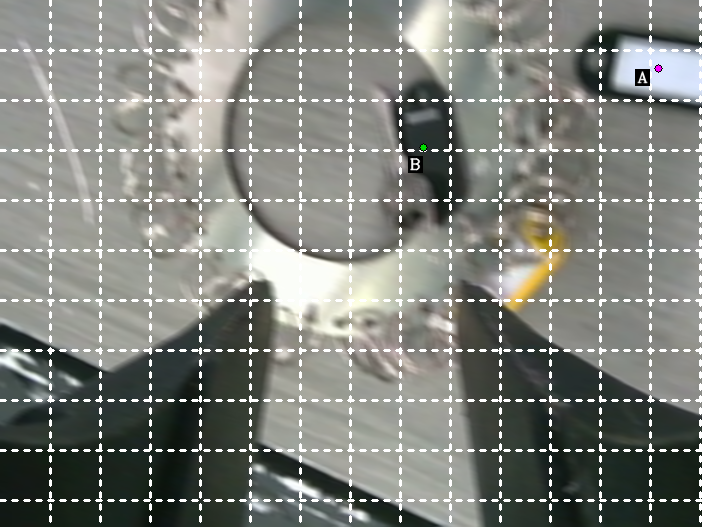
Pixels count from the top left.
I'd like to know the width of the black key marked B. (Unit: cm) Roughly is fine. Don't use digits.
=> two centimetres
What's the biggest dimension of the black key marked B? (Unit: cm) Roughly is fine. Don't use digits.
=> five centimetres
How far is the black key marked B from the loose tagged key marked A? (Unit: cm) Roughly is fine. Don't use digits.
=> eight centimetres
